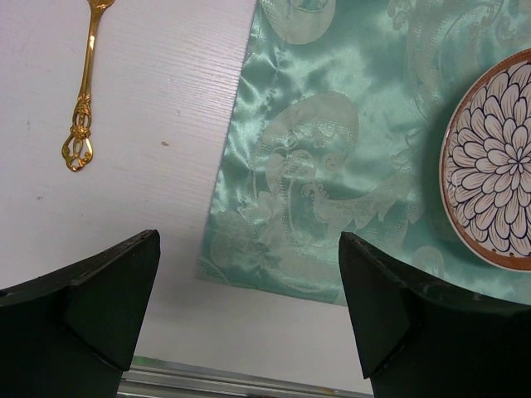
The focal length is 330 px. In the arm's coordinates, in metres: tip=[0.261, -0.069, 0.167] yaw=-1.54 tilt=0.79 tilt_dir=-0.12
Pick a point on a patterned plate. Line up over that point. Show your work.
Patterned plate: at (485, 153)
Where the gripper would land: (229, 203)
Error right in the image ≈ 0.250 m
Error up in the image ≈ 0.045 m
Image right, in the arm's axes = (cos(yaw), sin(yaw)) = (cos(-1.54), sin(-1.54)) = (0.031, -1.000)
Image up, in the arm's axes = (-sin(yaw), cos(yaw)) = (1.000, 0.031)
Move = error right × image right + error up × image up = 0.250 × (0.031, -1.000) + 0.045 × (1.000, 0.031) = (0.053, -0.249) m
Target = tip + move = (0.261, -0.069) + (0.053, -0.249) = (0.314, -0.318) m
Distance to move = √(0.053² + (-0.249)²) = 0.255 m
Already lined up (within 0.02 m)? 0.255 ≥ 0.02, so no
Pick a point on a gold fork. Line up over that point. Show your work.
Gold fork: at (78, 138)
Where the gripper would land: (229, 203)
Error right in the image ≈ -0.130 m
Error up in the image ≈ 0.058 m
Image right, in the arm's axes = (cos(yaw), sin(yaw)) = (cos(-1.54), sin(-1.54)) = (0.031, -1.000)
Image up, in the arm's axes = (-sin(yaw), cos(yaw)) = (1.000, 0.031)
Move = error right × image right + error up × image up = -0.130 × (0.031, -1.000) + 0.058 × (1.000, 0.031) = (0.054, 0.132) m
Target = tip + move = (0.261, -0.069) + (0.054, 0.132) = (0.315, 0.063) m
Distance to move = √(0.054² + 0.132²) = 0.143 m
Already lined up (within 0.02 m)? 0.143 ≥ 0.02, so no
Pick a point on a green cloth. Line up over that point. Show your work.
Green cloth: at (353, 86)
Where the gripper would land: (229, 203)
Error right in the image ≈ 0.113 m
Error up in the image ≈ 0.107 m
Image right, in the arm's axes = (cos(yaw), sin(yaw)) = (cos(-1.54), sin(-1.54)) = (0.031, -1.000)
Image up, in the arm's axes = (-sin(yaw), cos(yaw)) = (1.000, 0.031)
Move = error right × image right + error up × image up = 0.113 × (0.031, -1.000) + 0.107 × (1.000, 0.031) = (0.111, -0.110) m
Target = tip + move = (0.261, -0.069) + (0.111, -0.110) = (0.372, -0.179) m
Distance to move = √(0.111² + (-0.110)²) = 0.156 m
Already lined up (within 0.02 m)? 0.156 ≥ 0.02, so no
